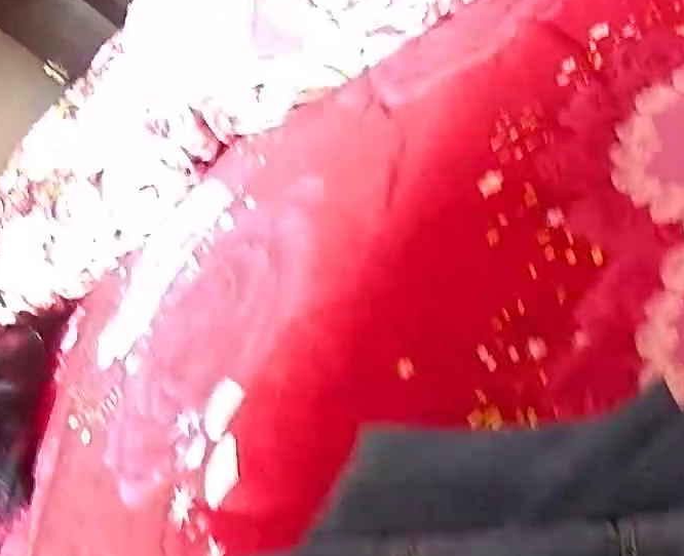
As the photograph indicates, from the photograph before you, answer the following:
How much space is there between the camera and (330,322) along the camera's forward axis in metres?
0.341

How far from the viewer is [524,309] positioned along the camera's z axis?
9.60 inches

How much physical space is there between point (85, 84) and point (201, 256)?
800 millimetres

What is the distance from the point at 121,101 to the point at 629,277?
0.647 meters

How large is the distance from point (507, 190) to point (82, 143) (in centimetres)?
64.3

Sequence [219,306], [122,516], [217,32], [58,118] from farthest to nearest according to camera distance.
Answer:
[58,118] > [217,32] > [219,306] > [122,516]

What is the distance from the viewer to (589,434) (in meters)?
0.161

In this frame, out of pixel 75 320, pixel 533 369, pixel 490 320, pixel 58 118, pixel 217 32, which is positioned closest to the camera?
pixel 533 369

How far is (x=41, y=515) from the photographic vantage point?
598mm

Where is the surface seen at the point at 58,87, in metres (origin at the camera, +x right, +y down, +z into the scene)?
(-1.380, -0.967, 2.707)

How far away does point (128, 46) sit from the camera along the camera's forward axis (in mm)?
659

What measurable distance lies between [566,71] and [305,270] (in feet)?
0.639

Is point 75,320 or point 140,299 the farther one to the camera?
point 75,320

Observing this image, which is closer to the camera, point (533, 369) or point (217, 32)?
point (533, 369)

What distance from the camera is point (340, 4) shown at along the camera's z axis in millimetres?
531

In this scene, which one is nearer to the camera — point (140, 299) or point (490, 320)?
point (490, 320)

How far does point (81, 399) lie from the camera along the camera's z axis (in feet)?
2.155

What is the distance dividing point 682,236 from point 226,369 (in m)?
0.288

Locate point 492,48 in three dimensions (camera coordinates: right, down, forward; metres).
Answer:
(0.093, -0.166, 0.421)

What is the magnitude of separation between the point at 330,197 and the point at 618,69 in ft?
0.680

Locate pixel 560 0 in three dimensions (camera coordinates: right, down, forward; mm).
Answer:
(136, -209, 410)

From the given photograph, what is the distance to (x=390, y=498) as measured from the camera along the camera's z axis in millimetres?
195

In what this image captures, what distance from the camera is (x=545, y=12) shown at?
0.410m
